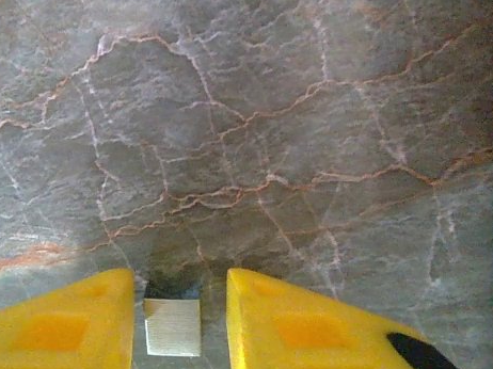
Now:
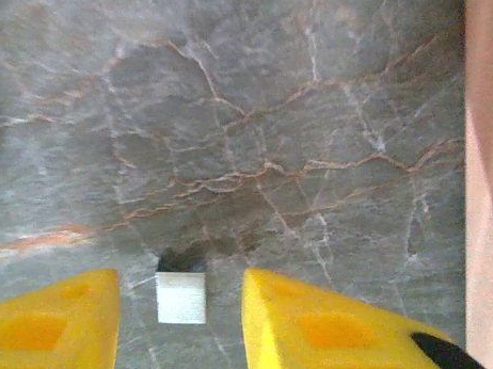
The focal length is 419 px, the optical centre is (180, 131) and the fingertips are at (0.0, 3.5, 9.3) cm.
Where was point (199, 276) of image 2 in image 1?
[193, 302]
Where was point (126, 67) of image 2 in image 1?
[108, 66]
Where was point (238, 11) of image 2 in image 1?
[237, 0]
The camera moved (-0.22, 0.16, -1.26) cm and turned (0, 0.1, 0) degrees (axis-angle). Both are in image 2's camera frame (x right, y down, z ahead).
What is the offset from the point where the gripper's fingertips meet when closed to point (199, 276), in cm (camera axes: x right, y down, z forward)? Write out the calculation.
Match in image 1: (193, 302)
Lens distortion: small
Without the rotation = (193, 302) rotated by (0, -0.1, 0) degrees = (192, 302)
Disparity in y = 302 − 276 = 26 px
Pixels from centre = 302 − 131 = 171 px
Depth = (focal length × move down − pixels from centre × move ahead) ÷ disparity = (419 × 0.16 − 171 × (-1.26)) ÷ 26 = (67.04 − (-215.46)) ÷ 26 = 282.5 ÷ 26 = 10.9 cm
Right of the camera = (x − centre x) × depth ÷ focal length = (199 − 180) × 10.9 ÷ 419 = 0.5 cm
Down from the camera = (y − centre y) × depth ÷ focal length = (276 − 131) × 10.9 ÷ 419 = 3.8 cm
From the fingertips = (right, down, depth) − fingertips = (0.5, 3.8, 10.9) − (0.0, 3.5, 9.3) = (0.5, 0.3, 1.6) cm
Between the fingers? maybe
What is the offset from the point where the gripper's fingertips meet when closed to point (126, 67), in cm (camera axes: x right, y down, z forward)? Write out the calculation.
Match in image 1: (108, 66)
Lens distortion: small
Without the rotation = (108, 66) rotated by (0, -0.1, 0) degrees = (107, 66)
Disparity in x = 107 − 126 = -19 px
Pixels from centre = 107 − 180 = -73 px
Depth = (focal length × move right − pixels from centre × move ahead) ÷ disparity = (419 × (-0.22) − (-73) × (-1.26)) ÷ (-19) = (-92.18 − 91.98) ÷ (-19) = -184.16 ÷ (-19) = 9.7 cm
Right of the camera = (x − centre x) × depth ÷ focal length = (126 − 180) × 9.7 ÷ 419 = -1.3 cm
Down from the camera = (y − centre y) × depth ÷ focal length = (67 − 131) × 9.7 ÷ 419 = -1.5 cm
From the fingertips = (right, down, depth) − fingertips = (-1.3, -1.5, 9.7) − (0.0, 3.5, 9.3) = (-1.3, -5.0, 0.4) cm
Between the fingers? no
